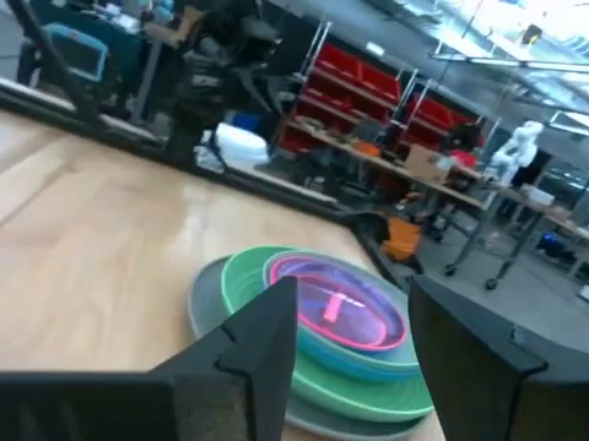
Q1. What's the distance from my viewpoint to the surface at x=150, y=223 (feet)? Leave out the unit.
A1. 1.6

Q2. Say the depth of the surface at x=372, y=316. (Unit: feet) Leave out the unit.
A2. 1.4

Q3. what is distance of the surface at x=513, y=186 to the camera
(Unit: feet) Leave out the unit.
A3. 11.2

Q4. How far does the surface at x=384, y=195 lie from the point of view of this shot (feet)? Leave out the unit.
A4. 11.5

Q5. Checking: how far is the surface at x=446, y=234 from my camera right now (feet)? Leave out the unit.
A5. 13.8

